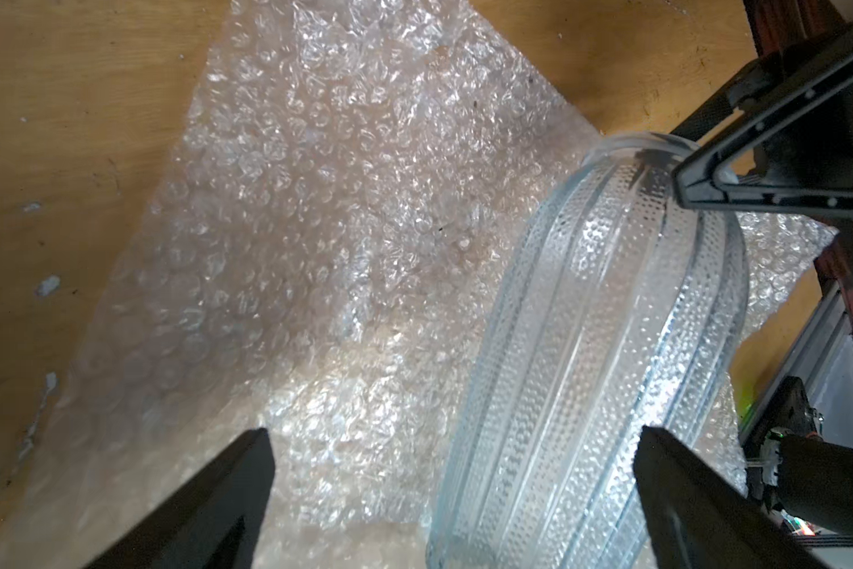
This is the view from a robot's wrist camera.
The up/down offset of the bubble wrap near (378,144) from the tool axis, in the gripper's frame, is 1.5 in up.
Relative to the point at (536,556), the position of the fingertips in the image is higher.
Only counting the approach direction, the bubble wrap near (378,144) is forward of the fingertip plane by 5.0 in.
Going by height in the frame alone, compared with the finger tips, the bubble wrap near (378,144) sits higher.
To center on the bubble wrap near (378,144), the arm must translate left.
